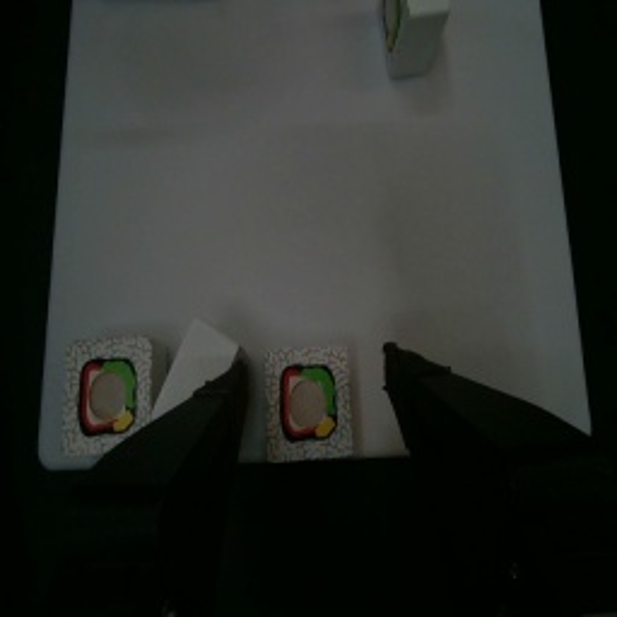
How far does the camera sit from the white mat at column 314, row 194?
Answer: 5.6 inches
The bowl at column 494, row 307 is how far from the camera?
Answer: not in frame
